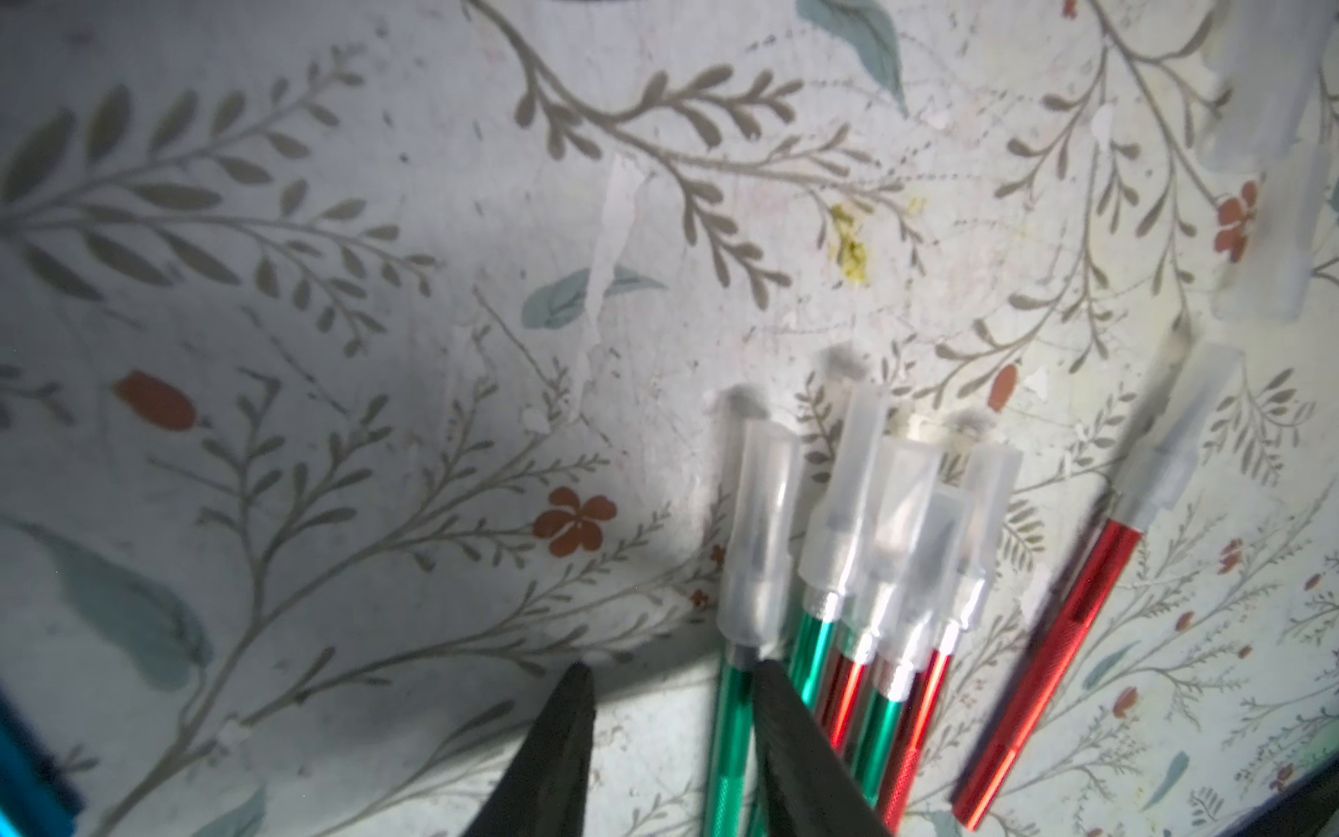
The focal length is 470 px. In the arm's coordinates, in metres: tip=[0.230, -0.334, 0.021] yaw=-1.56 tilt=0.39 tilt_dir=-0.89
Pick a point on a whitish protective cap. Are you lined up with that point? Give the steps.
Whitish protective cap: pixel (760, 565)
Spot straight below the gripper: (660, 663)
Offset right in the picture: about 0.019 m
Offset up in the picture: about 0.022 m
Picture right, in the arm's axes = (cos(yaw), sin(yaw)) = (cos(-1.56), sin(-1.56)) = (0.011, -1.000)
Picture up, in the arm's axes = (-sin(yaw), cos(yaw)) = (1.000, 0.011)
Move = offset right * picture right + offset up * picture up = 0.019 * (0.011, -1.000) + 0.022 * (1.000, 0.011) = (0.022, -0.019) m
New position = tip + move = (0.230, -0.334) + (0.022, -0.019) = (0.252, -0.353) m
Length of the move = sqrt(0.022^2 + (-0.019)^2) = 0.029 m
Lined up (within 0.02 m)? 0.029 >= 0.02, so no
